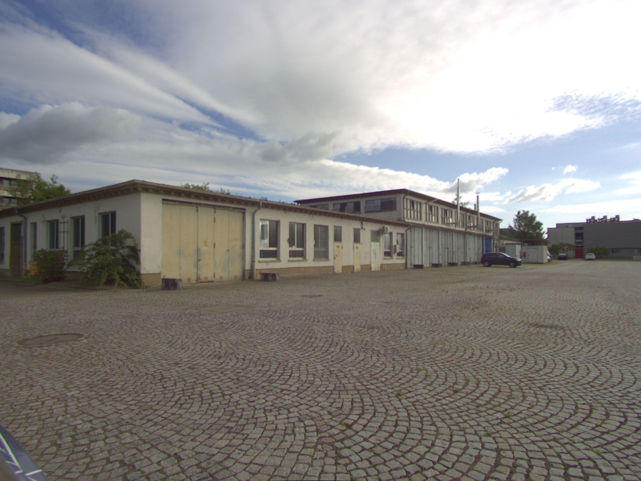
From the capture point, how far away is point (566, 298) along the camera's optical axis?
41.1ft

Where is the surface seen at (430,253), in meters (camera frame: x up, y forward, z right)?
(-1.41, 43.59, 11.98)

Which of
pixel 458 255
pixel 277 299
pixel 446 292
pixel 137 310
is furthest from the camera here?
pixel 458 255

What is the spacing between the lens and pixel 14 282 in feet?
67.1

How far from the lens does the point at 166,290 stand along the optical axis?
15726 mm

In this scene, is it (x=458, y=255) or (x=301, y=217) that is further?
(x=458, y=255)

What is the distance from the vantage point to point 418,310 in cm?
991

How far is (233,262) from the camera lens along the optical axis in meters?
20.4

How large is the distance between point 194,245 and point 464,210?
1691 inches

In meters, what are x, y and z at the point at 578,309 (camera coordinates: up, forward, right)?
(-1.65, 9.91, 6.38)

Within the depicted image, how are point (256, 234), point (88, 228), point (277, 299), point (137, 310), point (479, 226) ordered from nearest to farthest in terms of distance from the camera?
point (137, 310) → point (277, 299) → point (88, 228) → point (256, 234) → point (479, 226)

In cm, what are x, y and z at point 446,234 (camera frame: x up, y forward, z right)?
(70, 4841, 1529)

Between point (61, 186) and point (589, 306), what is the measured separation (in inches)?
2620

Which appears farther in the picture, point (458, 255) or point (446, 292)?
point (458, 255)

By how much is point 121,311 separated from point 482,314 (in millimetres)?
8737

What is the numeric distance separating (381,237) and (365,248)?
2.82m

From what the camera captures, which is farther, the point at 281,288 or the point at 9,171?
the point at 9,171

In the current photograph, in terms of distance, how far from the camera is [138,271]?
16.2 metres

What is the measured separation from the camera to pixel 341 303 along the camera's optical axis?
37.4ft

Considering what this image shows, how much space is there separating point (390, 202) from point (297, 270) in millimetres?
16999

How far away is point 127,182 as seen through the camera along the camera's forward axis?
15730 mm

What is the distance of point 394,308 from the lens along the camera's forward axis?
10.4m

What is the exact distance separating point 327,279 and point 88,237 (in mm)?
12083
